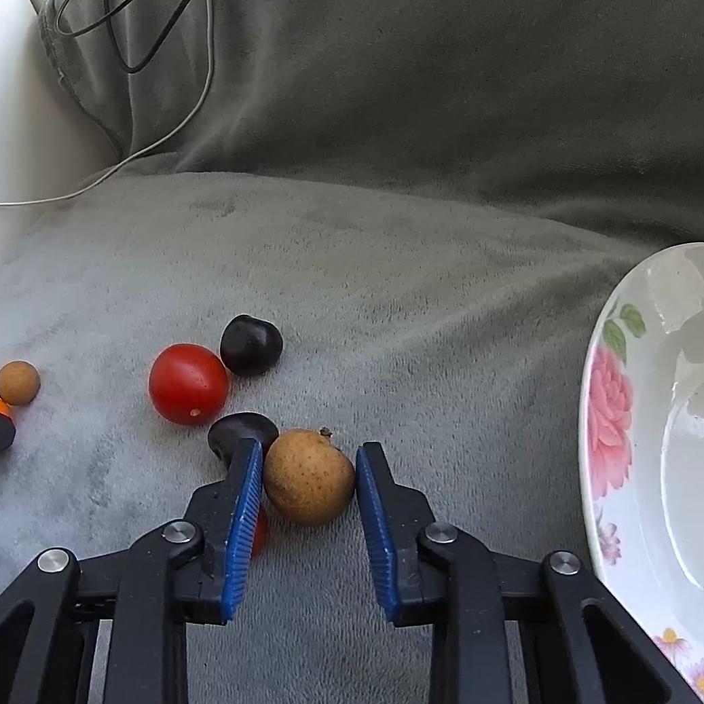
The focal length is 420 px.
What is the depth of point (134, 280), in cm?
22.8
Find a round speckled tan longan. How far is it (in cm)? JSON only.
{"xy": [307, 474], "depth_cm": 11.6}
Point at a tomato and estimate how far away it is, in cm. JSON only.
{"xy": [190, 382], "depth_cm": 14.9}
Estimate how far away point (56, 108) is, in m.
0.307
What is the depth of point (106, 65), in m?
0.263
